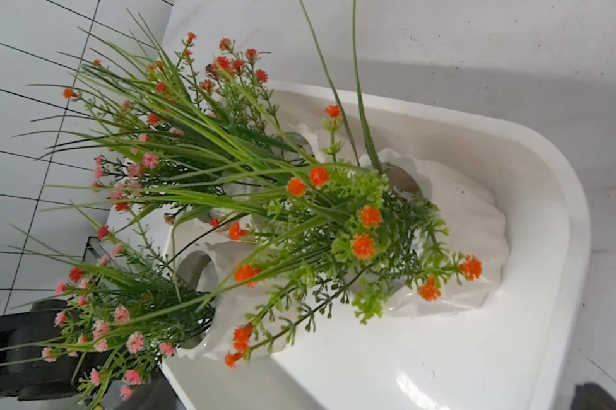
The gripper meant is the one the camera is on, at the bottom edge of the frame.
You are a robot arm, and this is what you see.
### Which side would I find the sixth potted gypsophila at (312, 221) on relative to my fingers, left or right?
From what I can see, left.

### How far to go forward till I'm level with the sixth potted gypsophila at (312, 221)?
0.076 meters ahead.

